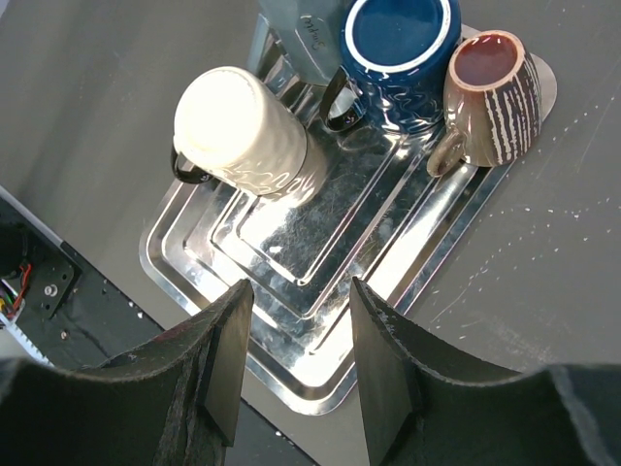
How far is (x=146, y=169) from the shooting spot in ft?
1.37

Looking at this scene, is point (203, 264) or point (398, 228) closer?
point (398, 228)

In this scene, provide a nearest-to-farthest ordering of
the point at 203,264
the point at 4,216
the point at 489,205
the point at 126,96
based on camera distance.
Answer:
the point at 489,205
the point at 203,264
the point at 126,96
the point at 4,216

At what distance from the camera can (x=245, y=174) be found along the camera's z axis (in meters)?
0.31

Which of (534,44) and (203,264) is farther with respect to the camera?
(203,264)

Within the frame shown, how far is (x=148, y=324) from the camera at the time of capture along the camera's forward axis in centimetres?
39.1

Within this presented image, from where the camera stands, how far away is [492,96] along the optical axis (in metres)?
0.23

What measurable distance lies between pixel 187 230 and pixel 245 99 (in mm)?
164

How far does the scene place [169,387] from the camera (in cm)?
5.7

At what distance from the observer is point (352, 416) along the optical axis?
319 millimetres

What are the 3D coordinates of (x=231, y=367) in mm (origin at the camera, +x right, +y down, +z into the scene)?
(-22, 36, 105)

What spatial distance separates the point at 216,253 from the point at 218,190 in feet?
0.21

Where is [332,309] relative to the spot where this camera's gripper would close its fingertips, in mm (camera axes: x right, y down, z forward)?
(23, 44, 184)

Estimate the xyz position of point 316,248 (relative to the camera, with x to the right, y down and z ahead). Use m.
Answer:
(0.006, 0.011, 0.344)

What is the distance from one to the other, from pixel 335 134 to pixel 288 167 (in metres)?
0.06

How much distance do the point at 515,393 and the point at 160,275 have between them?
15.31 inches

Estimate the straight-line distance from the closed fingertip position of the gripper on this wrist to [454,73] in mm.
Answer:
175

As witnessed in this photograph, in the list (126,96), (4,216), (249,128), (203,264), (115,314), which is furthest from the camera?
(4,216)

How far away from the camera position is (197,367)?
0.07 metres

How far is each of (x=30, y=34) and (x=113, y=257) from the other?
0.35m

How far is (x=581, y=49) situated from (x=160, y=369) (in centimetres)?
37.1

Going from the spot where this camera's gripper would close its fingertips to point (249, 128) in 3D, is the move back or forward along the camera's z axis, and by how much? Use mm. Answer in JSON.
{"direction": "forward", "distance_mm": 131}

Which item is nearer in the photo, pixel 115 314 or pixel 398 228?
pixel 398 228

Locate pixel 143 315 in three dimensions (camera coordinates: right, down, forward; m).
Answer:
(-0.175, 0.082, 0.395)

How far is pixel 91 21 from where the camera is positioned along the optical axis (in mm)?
473

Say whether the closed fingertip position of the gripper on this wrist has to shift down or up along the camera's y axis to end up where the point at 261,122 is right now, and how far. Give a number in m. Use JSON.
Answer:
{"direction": "up", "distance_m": 0.104}

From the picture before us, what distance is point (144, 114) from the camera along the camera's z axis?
1.402ft
